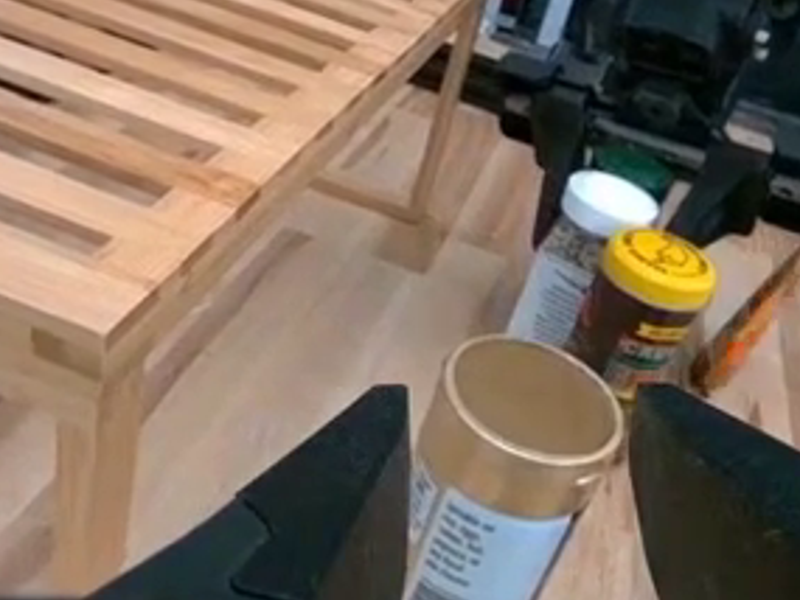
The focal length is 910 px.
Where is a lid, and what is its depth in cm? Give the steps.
Position in the image: (652, 264)
Endpoints: (611, 246), (711, 291)
Span in the image = sqrt((711 - 611)^2 + (291 - 246)^2) = 110 px
Real span: about 4.6 cm
Depth = focal length * real span / span in the image = 910 * 4.6 / 110 = 38.1 cm
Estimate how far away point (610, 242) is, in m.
0.399
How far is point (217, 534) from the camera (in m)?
0.066
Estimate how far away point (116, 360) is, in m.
0.181
